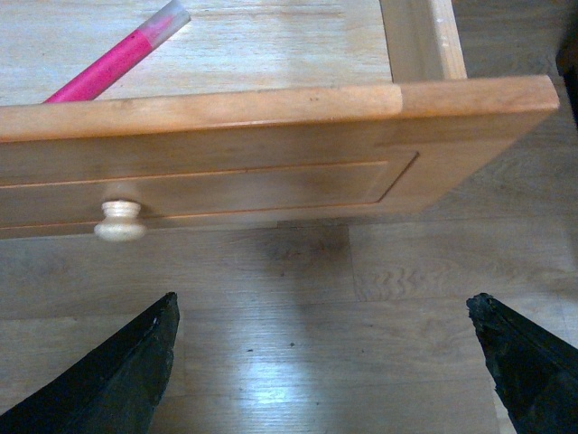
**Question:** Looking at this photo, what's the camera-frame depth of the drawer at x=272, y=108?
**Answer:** about 123 millimeters

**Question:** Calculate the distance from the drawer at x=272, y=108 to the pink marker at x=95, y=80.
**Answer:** about 176 millimeters

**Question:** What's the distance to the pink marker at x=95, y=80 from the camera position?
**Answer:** about 236 millimeters

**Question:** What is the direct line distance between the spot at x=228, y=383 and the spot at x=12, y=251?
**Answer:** about 364 millimeters

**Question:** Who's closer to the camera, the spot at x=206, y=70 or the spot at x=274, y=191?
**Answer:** the spot at x=274, y=191

